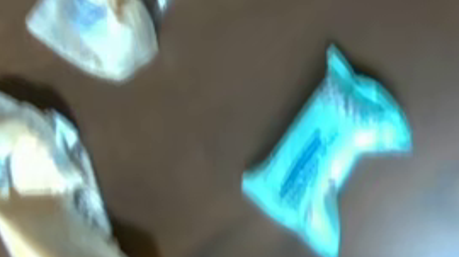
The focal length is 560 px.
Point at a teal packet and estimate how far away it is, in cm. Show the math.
Location: (351, 125)
Edge pixels: (284, 225), (378, 85)
Size in the image = sqrt((378 - 284)^2 + (225 - 85)^2) = 169 px
True size: about 11.8 cm
Distance = focal length * true size / size in the image = 560 * 11.8 / 169 = 39.1 cm
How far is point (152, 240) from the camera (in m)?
0.450
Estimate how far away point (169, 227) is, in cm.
44.7
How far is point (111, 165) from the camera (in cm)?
46.5
